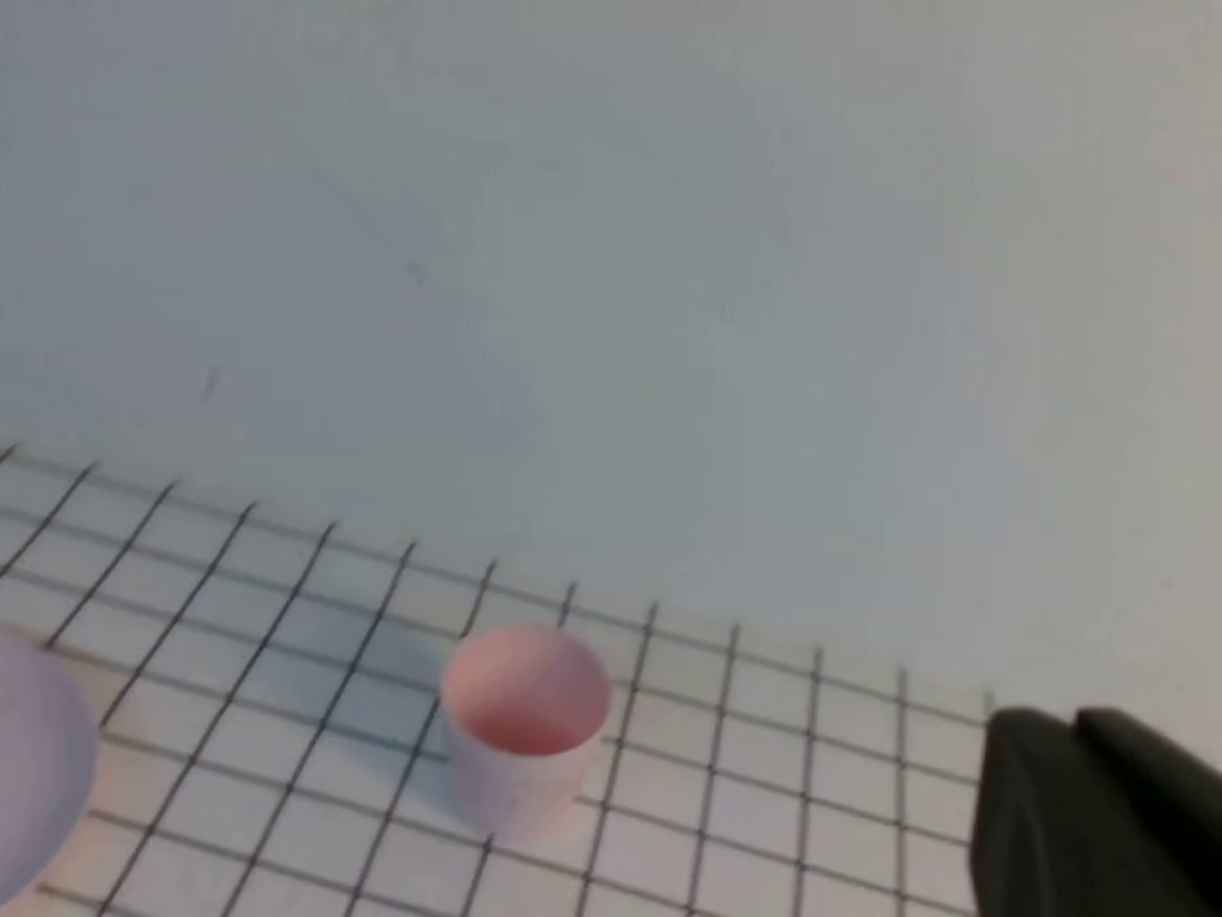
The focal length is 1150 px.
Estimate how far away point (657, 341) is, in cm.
51.0
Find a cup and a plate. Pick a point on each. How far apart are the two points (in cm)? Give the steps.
Cup: at (524, 688), depth: about 51.7 cm
Plate: at (48, 734), depth: about 50.2 cm
Offset in the image plane: about 20.4 cm
Depth offset = 51.7 - 50.2 = 1.5 cm
Distance = sqrt(offset in the image plane^2 + depth offset^2) = sqrt(20.4^2 + 1.5^2) = 20.5 cm
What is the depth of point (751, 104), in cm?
43.8
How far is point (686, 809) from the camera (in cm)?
53.1
